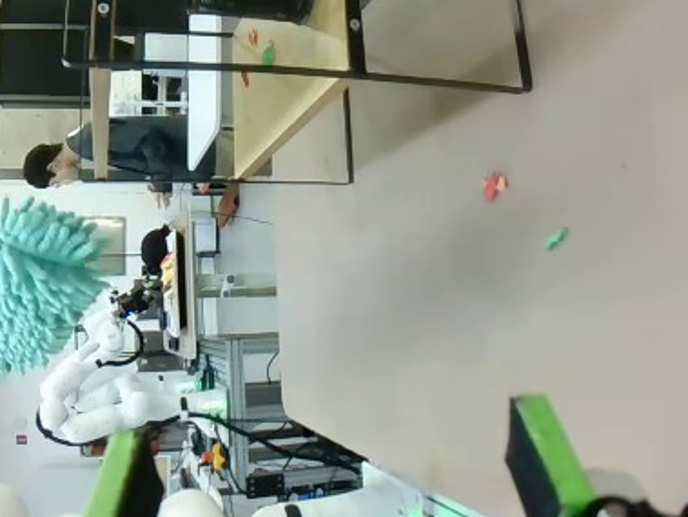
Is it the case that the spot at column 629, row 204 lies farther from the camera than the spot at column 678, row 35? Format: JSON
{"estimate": true}
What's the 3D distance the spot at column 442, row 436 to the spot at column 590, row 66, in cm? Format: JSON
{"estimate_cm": 40.8}
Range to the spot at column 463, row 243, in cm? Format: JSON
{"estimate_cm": 62.6}
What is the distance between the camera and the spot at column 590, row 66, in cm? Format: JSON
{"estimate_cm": 44.2}
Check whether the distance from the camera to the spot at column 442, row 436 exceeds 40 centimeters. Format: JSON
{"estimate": true}
